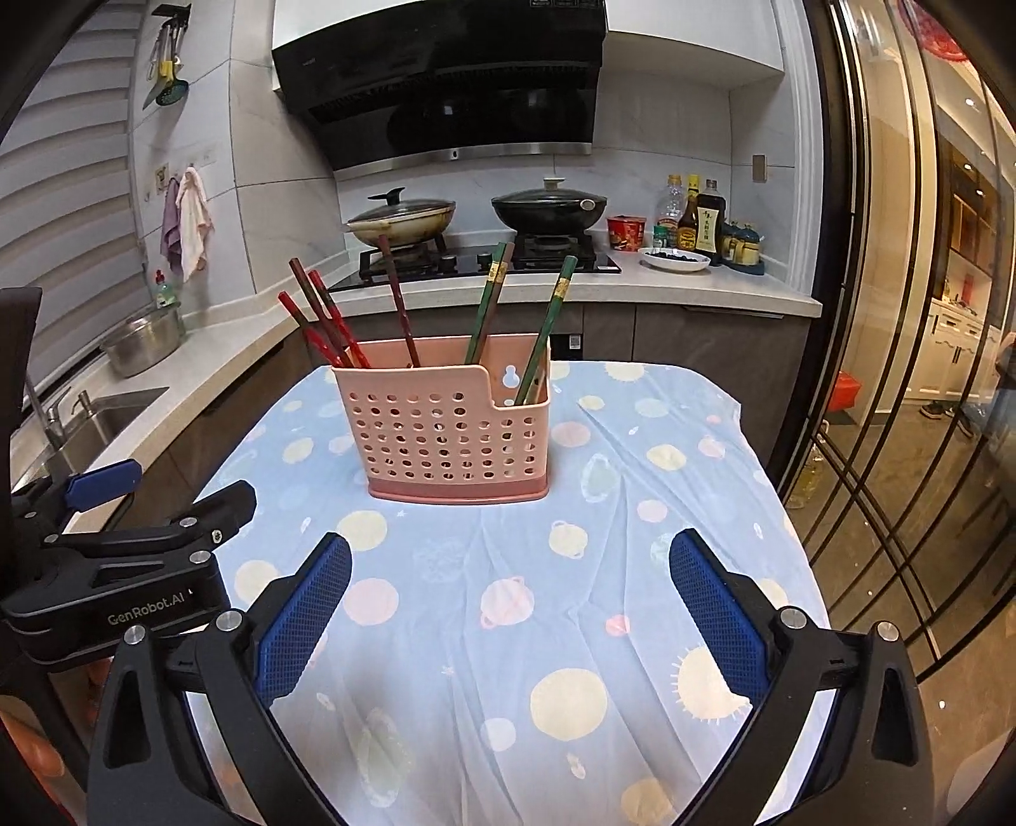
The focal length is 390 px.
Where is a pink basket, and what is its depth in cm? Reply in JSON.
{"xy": [439, 431], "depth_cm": 33.0}
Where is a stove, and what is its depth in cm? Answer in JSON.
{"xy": [538, 253], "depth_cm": 99.8}
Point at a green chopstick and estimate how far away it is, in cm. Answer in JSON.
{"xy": [569, 262], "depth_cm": 31.1}
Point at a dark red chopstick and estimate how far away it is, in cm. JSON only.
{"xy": [404, 314], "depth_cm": 33.5}
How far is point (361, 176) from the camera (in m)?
1.133
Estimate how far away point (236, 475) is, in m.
0.411
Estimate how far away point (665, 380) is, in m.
0.552
